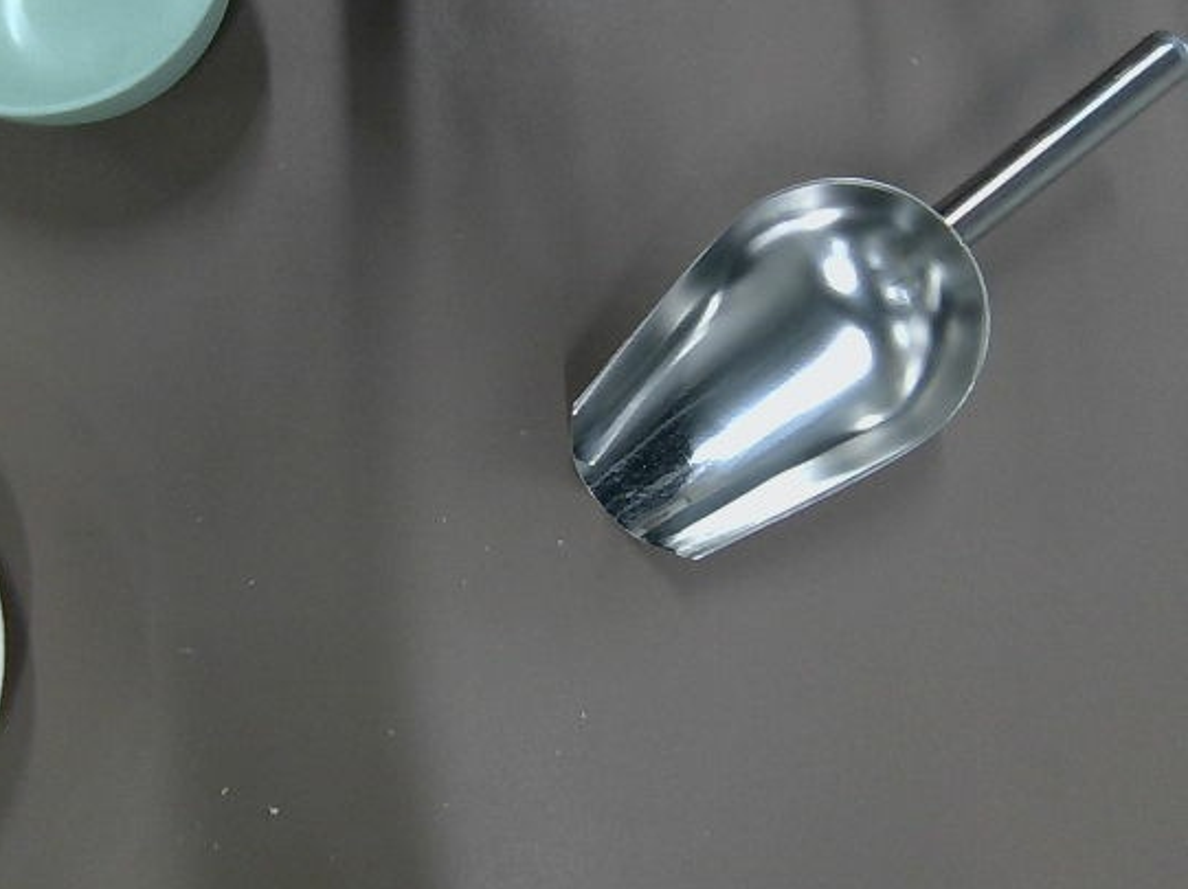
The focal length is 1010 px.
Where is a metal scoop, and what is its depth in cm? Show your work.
Location: (820, 341)
Edge pixels: (843, 179), (958, 408)
Apparent size = √((958 - 843)² + (408 - 179)²) = 256 px
True size ≈ 8.6 cm
Distance from the camera = focal length × true size / apparent size = 1010 × 8.6 / 256 = 33.9 cm
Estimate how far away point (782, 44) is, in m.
0.384
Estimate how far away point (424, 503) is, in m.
0.375
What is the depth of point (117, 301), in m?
0.381
